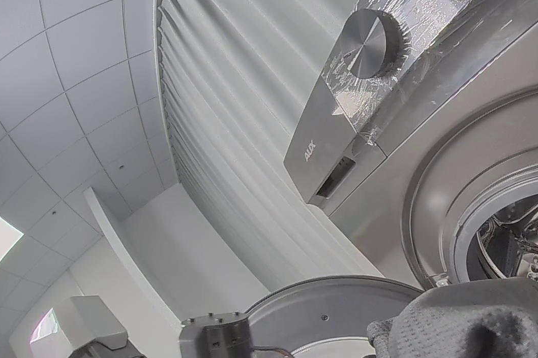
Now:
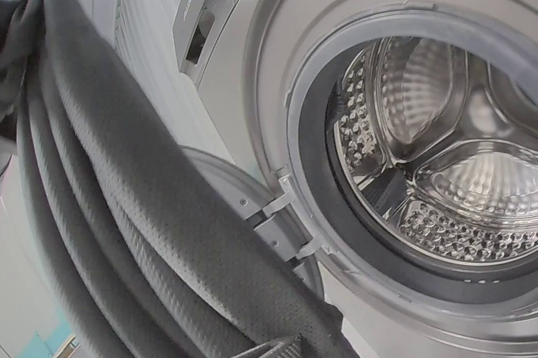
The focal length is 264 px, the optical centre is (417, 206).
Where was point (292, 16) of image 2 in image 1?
[455, 168]
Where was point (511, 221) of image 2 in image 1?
out of view
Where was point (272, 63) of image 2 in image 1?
[431, 202]
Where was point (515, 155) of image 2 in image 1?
out of view
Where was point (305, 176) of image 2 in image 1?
[470, 282]
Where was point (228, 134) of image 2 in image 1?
[374, 253]
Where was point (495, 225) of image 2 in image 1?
out of view
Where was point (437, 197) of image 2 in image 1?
out of view
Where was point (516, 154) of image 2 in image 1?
out of view
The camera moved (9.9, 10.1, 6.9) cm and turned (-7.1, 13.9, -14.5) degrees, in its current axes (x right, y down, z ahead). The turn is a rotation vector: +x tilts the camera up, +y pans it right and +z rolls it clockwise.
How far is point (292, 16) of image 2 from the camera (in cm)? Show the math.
Match in image 1: (455, 168)
Lens distortion: too large to triangulate
Depth ~ 19.0 cm
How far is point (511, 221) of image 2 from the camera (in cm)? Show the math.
Match in image 1: out of view, so can't triangulate
Depth ~ 50.2 cm
